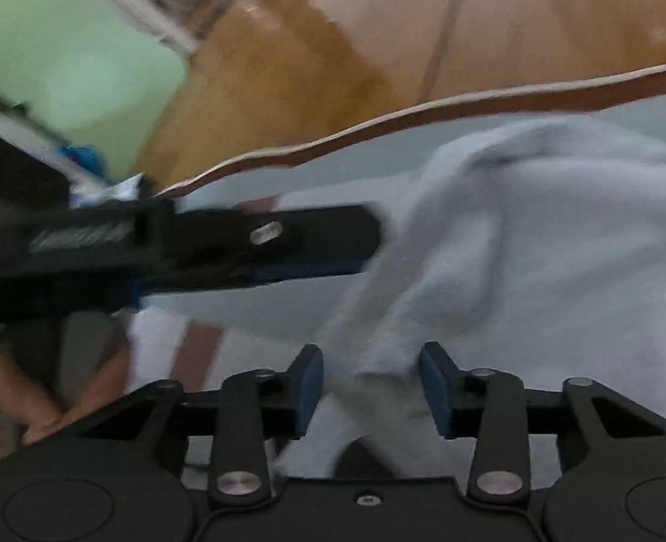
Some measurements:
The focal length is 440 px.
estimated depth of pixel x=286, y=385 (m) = 0.097
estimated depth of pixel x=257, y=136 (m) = 0.475
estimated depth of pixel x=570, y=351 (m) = 0.145
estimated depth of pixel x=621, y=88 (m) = 0.193
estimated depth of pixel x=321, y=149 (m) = 0.358
